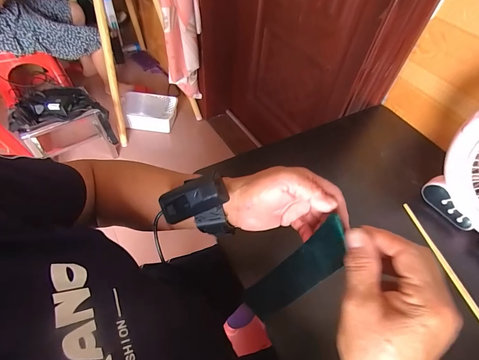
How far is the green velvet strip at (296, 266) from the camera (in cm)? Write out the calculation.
Endpoints: (253, 312), (344, 231)
True size ~ 13.2 cm
Size in pixels = sqrt((344 - 253)**2 + (312 - 231)**2) = 122 px
Focal length ~ 270 px
Distance = focal length * true size / size in pixels = 270 * 13.2 / 122 = 29.2 cm
